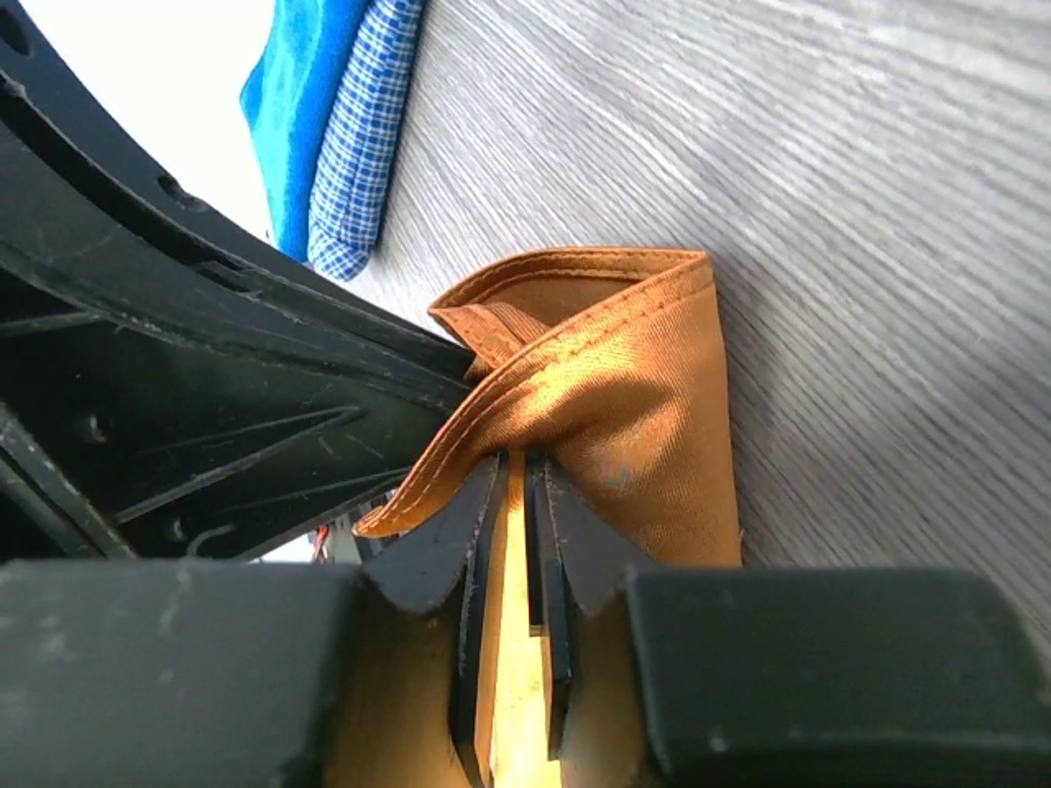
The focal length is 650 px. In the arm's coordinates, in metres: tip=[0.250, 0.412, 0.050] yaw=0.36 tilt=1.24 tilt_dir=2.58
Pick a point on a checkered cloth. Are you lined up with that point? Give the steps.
Checkered cloth: at (348, 192)
Going straight down, the gripper lands at: (515, 470)
Error right in the picture: about -0.175 m
Error up in the picture: about 0.109 m
Picture right, in the arm's axes = (cos(yaw), sin(yaw)) = (cos(0.36), sin(0.36)) = (0.936, 0.352)
Picture up, in the arm's axes = (-sin(yaw), cos(yaw)) = (-0.352, 0.936)
Move = error right * picture right + error up * picture up = -0.175 * (0.936, 0.352) + 0.109 * (-0.352, 0.936) = (-0.202, 0.040) m
Target = tip + move = (0.250, 0.412) + (-0.202, 0.040) = (0.048, 0.452) m
Length of the move = sqrt((-0.202)^2 + 0.040^2) = 0.206 m
Lined up (within 0.02 m)? 0.206 >= 0.02, so no
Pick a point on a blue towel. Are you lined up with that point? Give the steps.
Blue towel: at (289, 89)
Going straight down, the gripper lands at: (515, 470)
Error right in the picture: about -0.206 m
Error up in the picture: about 0.164 m
Picture right, in the arm's axes = (cos(yaw), sin(yaw)) = (cos(0.36), sin(0.36)) = (0.936, 0.352)
Picture up, in the arm's axes = (-sin(yaw), cos(yaw)) = (-0.352, 0.936)
Move = error right * picture right + error up * picture up = -0.206 * (0.936, 0.352) + 0.164 * (-0.352, 0.936) = (-0.251, 0.081) m
Target = tip + move = (0.250, 0.412) + (-0.251, 0.081) = (-0.001, 0.493) m
Length of the move = sqrt((-0.251)^2 + 0.081^2) = 0.264 m
Lined up (within 0.02 m)? 0.264 >= 0.02, so no
